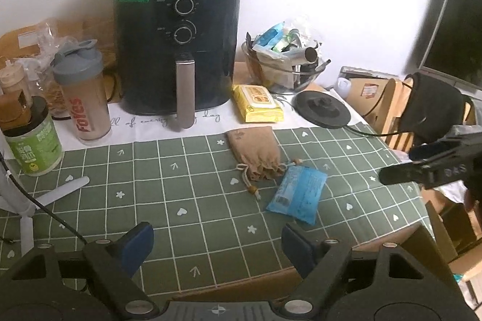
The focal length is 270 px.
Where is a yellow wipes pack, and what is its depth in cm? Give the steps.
Pixel: (258, 103)
Endpoints: (235, 103), (278, 103)
Apparent size = 278 - 235 = 43 px
Real size: about 9.5 cm
Distance from the camera = focal length * real size / apparent size = 270 * 9.5 / 43 = 59.7 cm
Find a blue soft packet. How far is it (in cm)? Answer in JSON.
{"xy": [296, 193], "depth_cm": 43.2}
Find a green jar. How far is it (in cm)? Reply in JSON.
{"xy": [33, 139], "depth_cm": 37.1}
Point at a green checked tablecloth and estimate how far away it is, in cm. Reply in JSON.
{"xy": [162, 192], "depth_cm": 43.1}
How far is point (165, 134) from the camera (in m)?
0.530
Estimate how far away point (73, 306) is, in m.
0.054
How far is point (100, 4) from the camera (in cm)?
64.3
